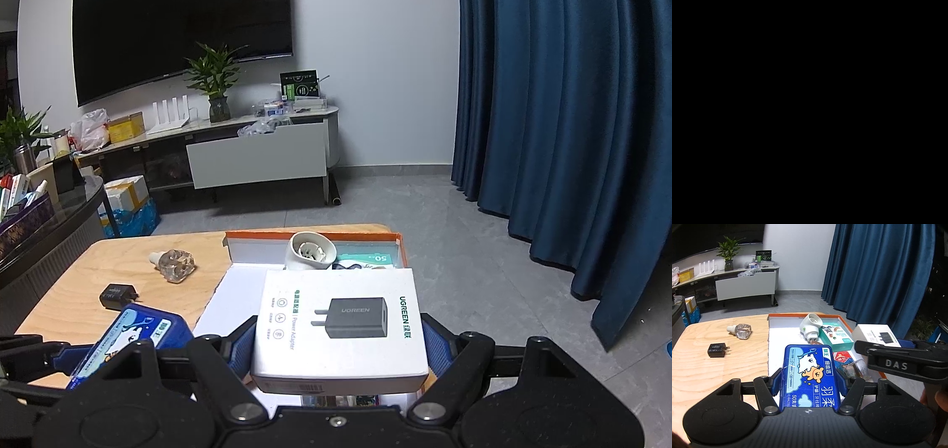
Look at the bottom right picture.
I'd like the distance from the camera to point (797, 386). 11.9 cm
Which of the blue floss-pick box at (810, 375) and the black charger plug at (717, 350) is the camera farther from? The black charger plug
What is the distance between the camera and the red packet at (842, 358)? 29.5 cm
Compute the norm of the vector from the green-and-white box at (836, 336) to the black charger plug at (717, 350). 31.4 cm
